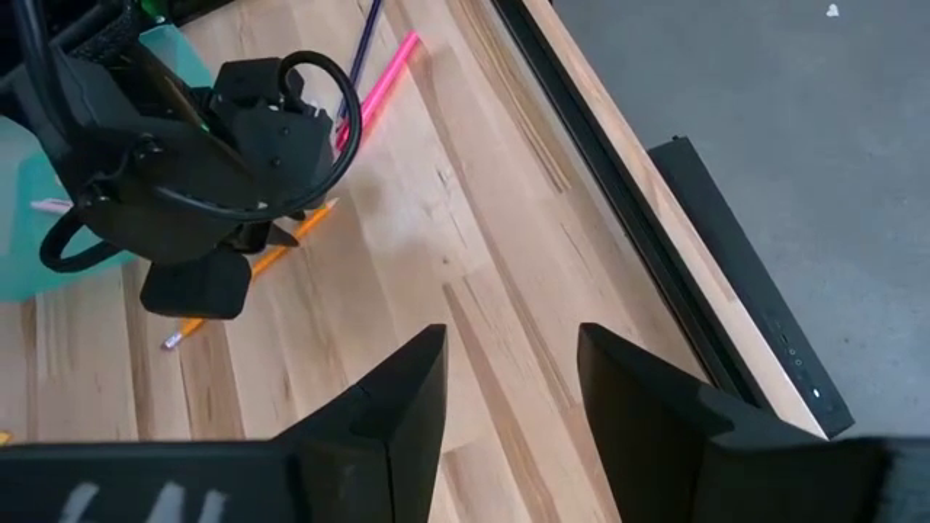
[request] If the image is given a quarter turn clockwise, would the dark pen at (361, 54) end up above or below the black frame rail at (611, 188)?
A) below
B) above
[reply] B
[request] Looking from the camera, should the label 'the black frame rail at (611, 188) is on the right of the pink pen at (381, 80)' be rejected?
A) yes
B) no
[reply] B
